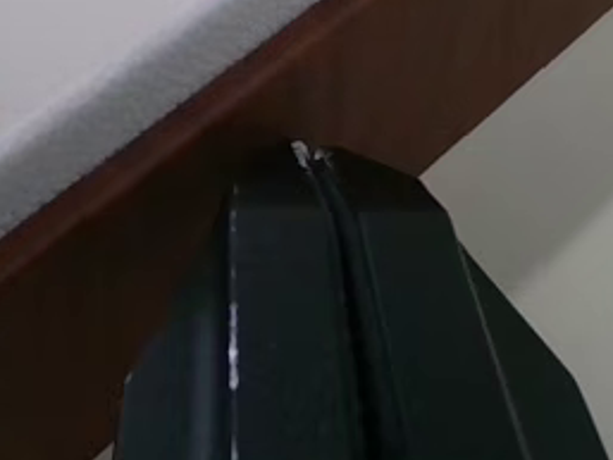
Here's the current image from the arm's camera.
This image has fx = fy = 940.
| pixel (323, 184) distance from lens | 8.9 centimetres |
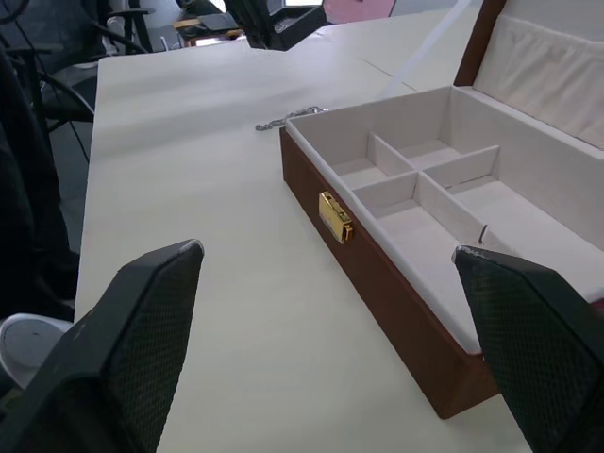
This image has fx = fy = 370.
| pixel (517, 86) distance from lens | 30.0 centimetres |
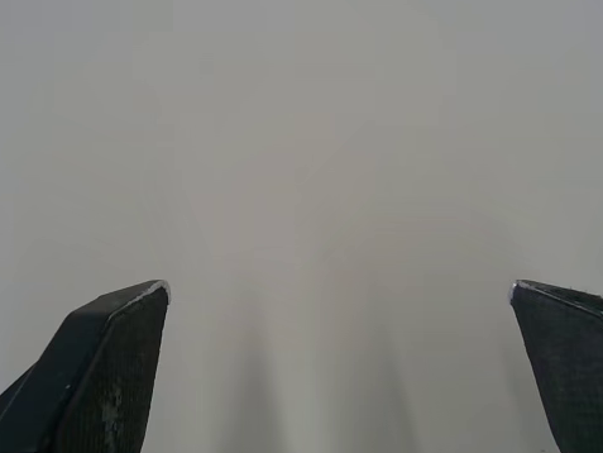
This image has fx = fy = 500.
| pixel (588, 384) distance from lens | 7.4 centimetres |
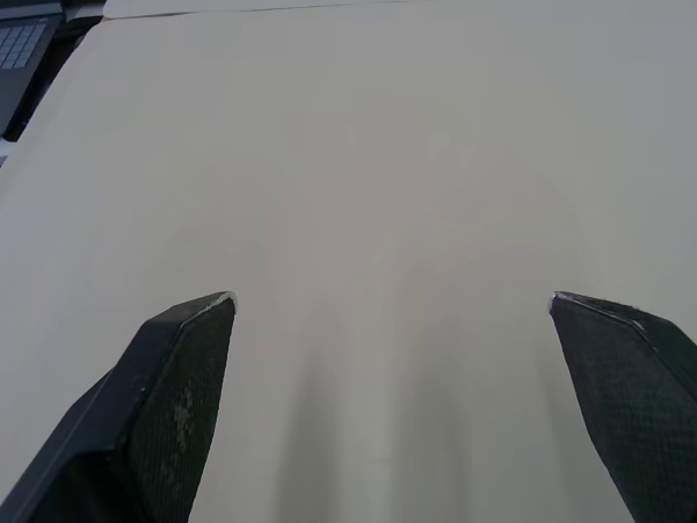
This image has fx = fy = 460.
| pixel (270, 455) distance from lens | 13.2 centimetres |
